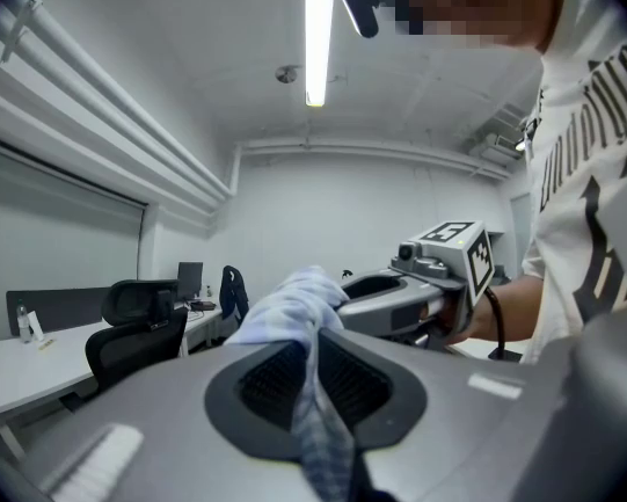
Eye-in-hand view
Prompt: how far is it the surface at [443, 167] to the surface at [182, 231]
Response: Roughly 4.12 meters.

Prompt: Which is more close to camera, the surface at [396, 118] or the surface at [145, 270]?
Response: The surface at [145, 270].

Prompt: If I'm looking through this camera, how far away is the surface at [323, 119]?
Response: Roughly 2.13 meters.

